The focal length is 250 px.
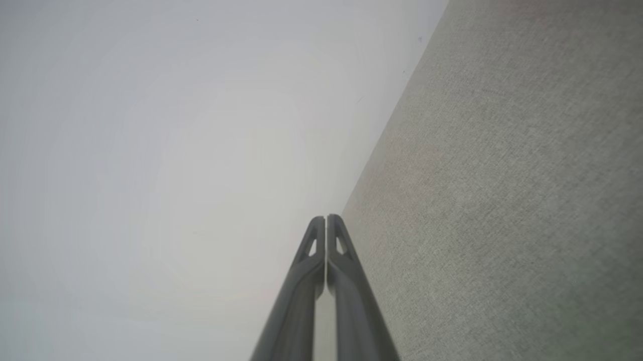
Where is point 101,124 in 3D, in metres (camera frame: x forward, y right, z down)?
(0.496, -0.452, -0.116)

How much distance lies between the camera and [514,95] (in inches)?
6.92

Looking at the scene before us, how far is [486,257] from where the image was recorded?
16.3 cm

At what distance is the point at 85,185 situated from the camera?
0.56 m

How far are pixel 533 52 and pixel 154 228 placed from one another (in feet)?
2.52

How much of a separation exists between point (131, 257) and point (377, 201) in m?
0.68

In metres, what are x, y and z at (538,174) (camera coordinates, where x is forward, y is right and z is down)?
(0.145, 0.131, -0.004)

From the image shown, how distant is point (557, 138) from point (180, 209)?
68.2 centimetres

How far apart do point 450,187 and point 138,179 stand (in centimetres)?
64.2

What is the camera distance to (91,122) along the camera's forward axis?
491 mm

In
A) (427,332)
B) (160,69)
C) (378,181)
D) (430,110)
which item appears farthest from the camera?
(160,69)

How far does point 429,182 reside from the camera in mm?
237

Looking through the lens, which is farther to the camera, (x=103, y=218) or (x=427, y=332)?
(x=103, y=218)

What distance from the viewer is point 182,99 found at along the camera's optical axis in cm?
48.5

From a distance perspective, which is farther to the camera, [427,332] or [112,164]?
[112,164]

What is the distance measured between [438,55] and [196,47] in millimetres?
407

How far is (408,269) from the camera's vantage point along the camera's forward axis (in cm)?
23.2

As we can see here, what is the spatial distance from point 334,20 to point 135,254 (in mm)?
748

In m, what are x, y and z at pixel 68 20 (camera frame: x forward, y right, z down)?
(0.397, -0.434, -0.276)

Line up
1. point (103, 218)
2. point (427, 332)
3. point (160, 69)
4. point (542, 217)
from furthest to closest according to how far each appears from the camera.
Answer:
point (103, 218)
point (160, 69)
point (427, 332)
point (542, 217)

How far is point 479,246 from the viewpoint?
0.558ft

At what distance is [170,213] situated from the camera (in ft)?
2.02

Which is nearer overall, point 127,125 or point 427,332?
point 427,332
